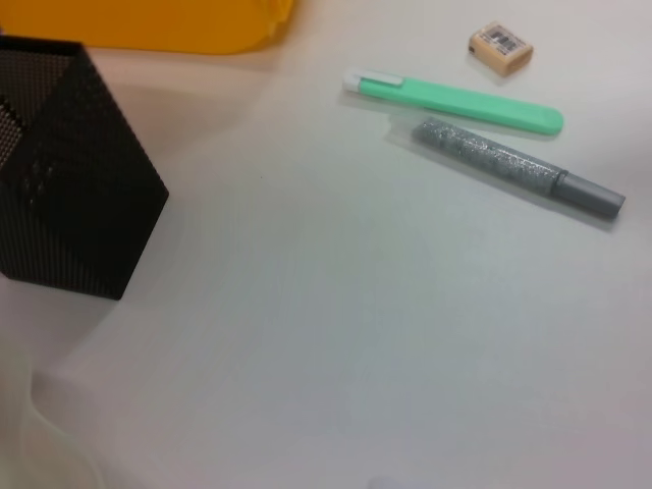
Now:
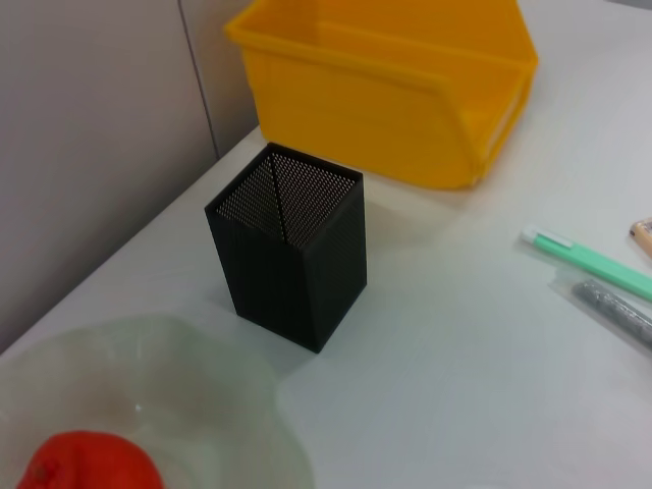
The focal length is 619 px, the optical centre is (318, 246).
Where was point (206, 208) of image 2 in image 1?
out of view
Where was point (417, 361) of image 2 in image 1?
[244, 272]
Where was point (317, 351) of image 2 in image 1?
[117, 297]
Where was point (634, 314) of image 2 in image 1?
[485, 145]
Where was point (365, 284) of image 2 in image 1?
[166, 194]
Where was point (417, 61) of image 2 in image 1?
out of view
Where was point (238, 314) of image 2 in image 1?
[7, 276]
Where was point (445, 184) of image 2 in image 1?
[243, 43]
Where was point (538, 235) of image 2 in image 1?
[362, 80]
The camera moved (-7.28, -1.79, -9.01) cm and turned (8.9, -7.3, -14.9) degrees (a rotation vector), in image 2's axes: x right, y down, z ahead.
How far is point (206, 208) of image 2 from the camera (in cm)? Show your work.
Match in image 1: out of view, so can't triangulate
Depth ≈ 36.8 cm
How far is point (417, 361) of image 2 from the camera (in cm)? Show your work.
Match in image 1: (244, 272)
Lens distortion: small
With the camera's turn undone = (244, 272) rotated by (-8.9, 7.3, 14.9) degrees = (305, 358)
Shift in x = 305 − 417 = -112 px
Pixels from centre = 305 − 318 = -13 px
Depth = (focal length × move right − pixels from centre × move ahead) ÷ shift = (619 × (-7.28) − (-13) × (-9.01)) ÷ (-112) = (-4506.32 − 117.13) ÷ (-112) = -4623.45 ÷ (-112) = 41.3 cm
